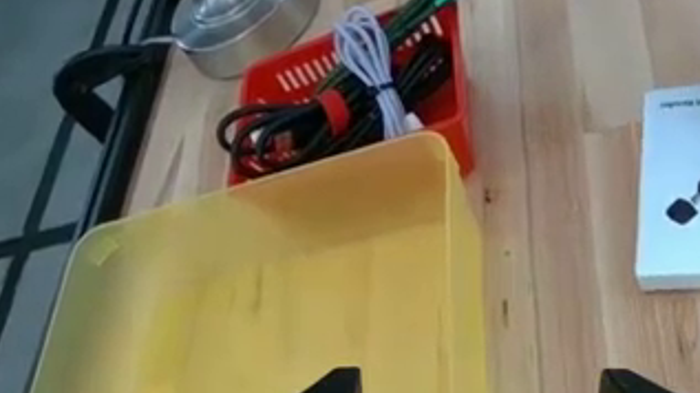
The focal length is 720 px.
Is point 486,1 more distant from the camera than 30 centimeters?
Yes.

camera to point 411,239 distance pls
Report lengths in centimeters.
The camera is separated from point 411,239 by 42.6 centimeters.

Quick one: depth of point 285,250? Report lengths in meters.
From the lens, point 285,250 is about 0.461 meters away.

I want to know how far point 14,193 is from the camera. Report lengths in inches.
Relative to the camera, point 14,193 sits at a depth of 97.1 inches.

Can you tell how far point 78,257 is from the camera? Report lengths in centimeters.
In this image, the depth of point 78,257 is roughly 46.6 centimeters.

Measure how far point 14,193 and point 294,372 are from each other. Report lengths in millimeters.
Straight-line distance, point 14,193 to point 294,372: 2314 millimeters.

